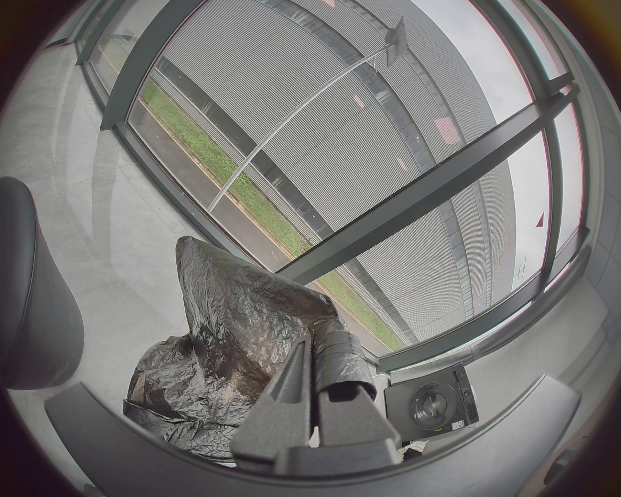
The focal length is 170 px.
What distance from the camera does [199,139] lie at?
0.613 metres

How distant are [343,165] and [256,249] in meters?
0.624

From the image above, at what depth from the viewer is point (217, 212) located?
815 millimetres

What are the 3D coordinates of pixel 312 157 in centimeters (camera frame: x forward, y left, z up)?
(61.0, -0.7, 36.0)

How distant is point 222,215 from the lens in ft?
2.694

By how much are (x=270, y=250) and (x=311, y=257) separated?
24.4 centimetres

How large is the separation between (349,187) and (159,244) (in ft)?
2.806

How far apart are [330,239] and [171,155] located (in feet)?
3.156

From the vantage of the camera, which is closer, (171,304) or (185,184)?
(171,304)

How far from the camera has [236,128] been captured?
1.921 ft

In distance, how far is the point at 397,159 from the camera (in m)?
0.566

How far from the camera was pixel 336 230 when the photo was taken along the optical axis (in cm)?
77.3

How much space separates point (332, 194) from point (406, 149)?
35.8 cm

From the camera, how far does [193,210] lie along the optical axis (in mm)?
758

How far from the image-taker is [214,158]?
0.662m

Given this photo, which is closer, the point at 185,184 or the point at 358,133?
the point at 358,133

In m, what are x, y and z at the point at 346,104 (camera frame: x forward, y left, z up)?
(0.487, -0.134, 0.529)

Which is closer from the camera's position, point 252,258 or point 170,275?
point 170,275

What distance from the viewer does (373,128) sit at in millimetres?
519

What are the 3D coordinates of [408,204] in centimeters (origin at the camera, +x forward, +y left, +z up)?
(57.1, -37.3, 16.9)

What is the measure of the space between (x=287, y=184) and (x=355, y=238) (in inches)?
14.52
